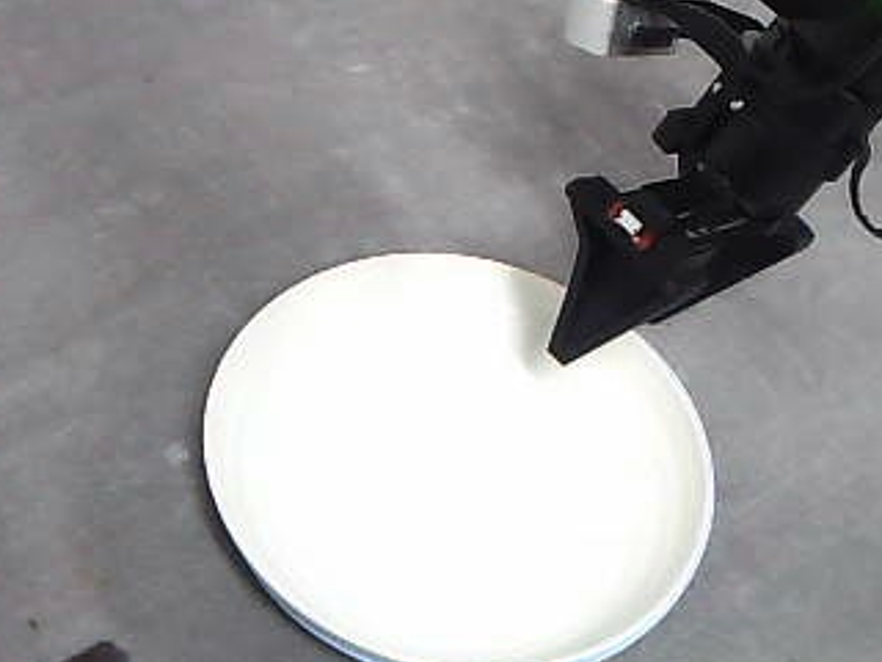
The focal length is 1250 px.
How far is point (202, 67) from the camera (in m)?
0.636
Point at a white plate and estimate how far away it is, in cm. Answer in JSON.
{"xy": [478, 514], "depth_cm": 50.4}
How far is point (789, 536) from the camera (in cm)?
53.8
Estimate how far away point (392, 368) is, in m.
0.534
